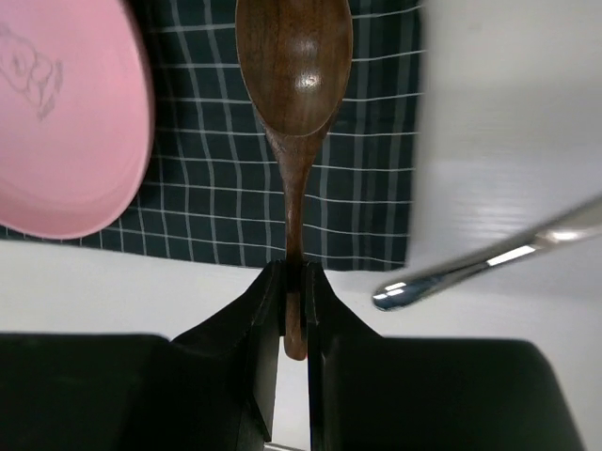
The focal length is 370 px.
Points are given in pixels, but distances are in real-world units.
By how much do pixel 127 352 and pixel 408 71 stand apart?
15.3cm

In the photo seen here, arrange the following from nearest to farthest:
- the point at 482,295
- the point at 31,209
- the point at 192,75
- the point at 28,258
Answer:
the point at 192,75 → the point at 482,295 → the point at 31,209 → the point at 28,258

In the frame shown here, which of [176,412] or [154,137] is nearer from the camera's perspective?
[176,412]

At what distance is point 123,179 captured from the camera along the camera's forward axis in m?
0.218

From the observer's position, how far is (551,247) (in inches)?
7.14

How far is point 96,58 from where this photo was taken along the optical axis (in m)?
0.192

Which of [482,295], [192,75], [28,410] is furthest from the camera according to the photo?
[482,295]

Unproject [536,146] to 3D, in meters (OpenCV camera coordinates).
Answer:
(0.101, -0.034, 0.163)

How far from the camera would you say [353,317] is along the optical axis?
0.090 meters

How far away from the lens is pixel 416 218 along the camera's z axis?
7.63 inches

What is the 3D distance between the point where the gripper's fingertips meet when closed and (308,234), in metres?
0.055

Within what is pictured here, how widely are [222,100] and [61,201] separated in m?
0.142

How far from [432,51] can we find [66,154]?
22.0 cm

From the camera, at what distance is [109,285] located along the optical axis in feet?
0.926

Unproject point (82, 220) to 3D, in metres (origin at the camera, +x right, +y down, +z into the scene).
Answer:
(-0.142, -0.002, 0.230)

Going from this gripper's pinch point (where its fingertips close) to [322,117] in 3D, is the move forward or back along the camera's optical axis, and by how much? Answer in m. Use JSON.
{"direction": "back", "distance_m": 0.022}

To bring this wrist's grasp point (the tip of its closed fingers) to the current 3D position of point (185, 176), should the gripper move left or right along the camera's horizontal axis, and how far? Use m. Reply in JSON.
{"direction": "left", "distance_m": 0.065}

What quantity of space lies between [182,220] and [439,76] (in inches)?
6.36

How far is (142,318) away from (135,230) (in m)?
0.090

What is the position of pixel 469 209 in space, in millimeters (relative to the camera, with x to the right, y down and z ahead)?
(80, -6, 184)

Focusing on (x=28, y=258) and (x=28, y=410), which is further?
(x=28, y=258)

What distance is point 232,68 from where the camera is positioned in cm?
17.3

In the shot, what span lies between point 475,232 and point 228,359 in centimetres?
17.5

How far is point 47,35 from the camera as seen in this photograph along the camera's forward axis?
0.637ft

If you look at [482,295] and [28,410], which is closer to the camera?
[28,410]

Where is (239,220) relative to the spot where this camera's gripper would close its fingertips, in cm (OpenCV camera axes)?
(-3.5, -2.0, 6.5)

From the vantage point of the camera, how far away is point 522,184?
0.172 metres
